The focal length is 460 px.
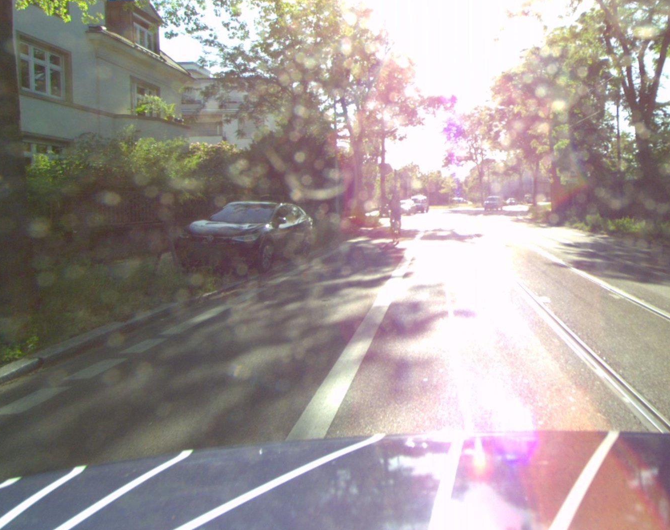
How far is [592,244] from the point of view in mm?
13817

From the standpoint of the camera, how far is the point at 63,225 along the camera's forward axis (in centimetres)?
1188

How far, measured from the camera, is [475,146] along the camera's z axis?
67.5 m

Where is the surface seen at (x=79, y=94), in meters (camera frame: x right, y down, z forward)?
(-9.00, -6.46, 19.42)

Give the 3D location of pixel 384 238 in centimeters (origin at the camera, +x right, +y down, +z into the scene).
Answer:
(229, -112, 1982)

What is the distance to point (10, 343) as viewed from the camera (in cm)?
626

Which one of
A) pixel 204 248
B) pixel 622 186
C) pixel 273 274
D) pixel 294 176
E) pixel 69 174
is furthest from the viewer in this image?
pixel 294 176

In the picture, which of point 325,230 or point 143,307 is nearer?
point 143,307

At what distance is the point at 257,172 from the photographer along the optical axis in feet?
95.4

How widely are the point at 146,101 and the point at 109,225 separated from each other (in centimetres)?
1118

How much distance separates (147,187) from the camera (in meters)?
16.1

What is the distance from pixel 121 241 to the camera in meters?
13.7

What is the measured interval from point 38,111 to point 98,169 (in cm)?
701

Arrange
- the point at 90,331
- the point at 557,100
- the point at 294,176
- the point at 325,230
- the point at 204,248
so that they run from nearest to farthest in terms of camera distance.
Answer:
the point at 90,331 < the point at 204,248 < the point at 325,230 < the point at 557,100 < the point at 294,176

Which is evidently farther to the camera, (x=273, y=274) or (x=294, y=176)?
(x=294, y=176)

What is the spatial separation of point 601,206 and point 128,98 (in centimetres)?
2580

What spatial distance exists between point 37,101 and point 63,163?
7.00 meters

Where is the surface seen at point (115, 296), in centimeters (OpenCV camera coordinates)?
(-304, 38, 804)

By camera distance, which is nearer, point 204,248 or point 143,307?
point 143,307

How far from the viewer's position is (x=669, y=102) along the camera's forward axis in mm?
34539

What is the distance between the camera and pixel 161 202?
1519 centimetres

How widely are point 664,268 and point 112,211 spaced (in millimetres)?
15478

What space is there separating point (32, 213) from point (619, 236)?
713 inches
